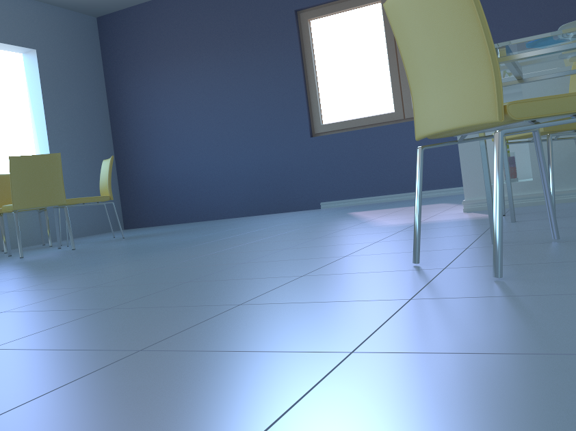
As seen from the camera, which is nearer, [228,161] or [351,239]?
[351,239]

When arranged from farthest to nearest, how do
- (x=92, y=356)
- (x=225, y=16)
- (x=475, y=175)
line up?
(x=225, y=16) → (x=475, y=175) → (x=92, y=356)

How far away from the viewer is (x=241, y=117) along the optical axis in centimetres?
628

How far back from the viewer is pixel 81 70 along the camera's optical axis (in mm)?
6666

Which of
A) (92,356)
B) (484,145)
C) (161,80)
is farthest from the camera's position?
(161,80)

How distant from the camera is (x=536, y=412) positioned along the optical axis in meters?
0.60

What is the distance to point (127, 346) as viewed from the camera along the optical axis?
3.59 feet

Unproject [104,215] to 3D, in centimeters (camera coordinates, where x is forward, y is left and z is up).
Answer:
(679, 207, 0)

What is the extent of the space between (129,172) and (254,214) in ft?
5.51

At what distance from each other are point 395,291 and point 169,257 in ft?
5.34

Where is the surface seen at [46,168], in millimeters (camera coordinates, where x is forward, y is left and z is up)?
(4210, 1697, 331)

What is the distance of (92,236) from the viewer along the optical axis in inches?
246

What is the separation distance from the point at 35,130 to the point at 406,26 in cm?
554

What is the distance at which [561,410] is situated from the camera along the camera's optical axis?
60 centimetres

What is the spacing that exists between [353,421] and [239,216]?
19.0 feet

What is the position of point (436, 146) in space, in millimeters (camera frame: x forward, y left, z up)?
(1626, -395, 185)

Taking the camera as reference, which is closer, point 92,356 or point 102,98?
point 92,356

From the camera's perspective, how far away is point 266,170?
621cm

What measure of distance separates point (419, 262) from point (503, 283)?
43cm

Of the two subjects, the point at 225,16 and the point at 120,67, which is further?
the point at 120,67

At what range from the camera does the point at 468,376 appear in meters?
0.73

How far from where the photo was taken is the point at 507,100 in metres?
3.47

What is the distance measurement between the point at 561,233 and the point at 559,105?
698 mm
